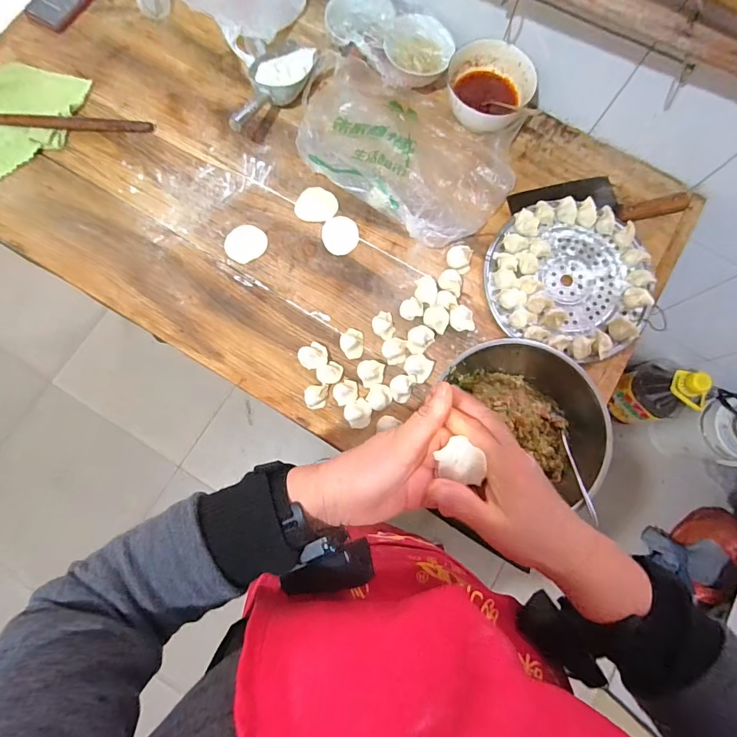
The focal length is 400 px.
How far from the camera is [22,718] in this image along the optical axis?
18.7 centimetres

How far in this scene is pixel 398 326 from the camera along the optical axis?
0.638 meters

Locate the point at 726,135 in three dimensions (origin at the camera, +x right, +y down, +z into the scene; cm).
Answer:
(55.6, -36.2, 63.4)

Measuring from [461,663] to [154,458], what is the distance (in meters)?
1.698

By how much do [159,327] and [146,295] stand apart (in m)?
0.058

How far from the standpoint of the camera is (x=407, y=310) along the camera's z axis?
2.049 feet

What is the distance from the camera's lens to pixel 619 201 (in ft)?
2.233

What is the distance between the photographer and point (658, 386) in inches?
43.04

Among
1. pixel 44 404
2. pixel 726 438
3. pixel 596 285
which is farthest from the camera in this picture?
pixel 44 404

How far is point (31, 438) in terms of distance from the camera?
1.344 meters

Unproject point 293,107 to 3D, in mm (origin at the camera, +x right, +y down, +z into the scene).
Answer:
(-132, -457, 716)

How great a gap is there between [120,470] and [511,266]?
1.603 m

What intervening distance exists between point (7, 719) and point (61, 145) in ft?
2.744

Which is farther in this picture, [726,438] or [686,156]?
[726,438]

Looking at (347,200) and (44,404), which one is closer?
(347,200)

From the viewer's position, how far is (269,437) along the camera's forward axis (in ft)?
4.345

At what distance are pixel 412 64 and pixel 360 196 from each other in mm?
250

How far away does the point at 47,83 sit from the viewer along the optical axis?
72.9 cm

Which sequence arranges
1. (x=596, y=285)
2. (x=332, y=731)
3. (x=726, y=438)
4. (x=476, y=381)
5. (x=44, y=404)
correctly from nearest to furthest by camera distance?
(x=332, y=731) → (x=476, y=381) → (x=596, y=285) → (x=726, y=438) → (x=44, y=404)

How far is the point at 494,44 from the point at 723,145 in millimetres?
399

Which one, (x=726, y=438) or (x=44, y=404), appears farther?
(x=44, y=404)

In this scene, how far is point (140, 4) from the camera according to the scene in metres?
0.733

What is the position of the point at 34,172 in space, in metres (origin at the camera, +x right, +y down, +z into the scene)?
(-0.577, -0.336, 0.701)
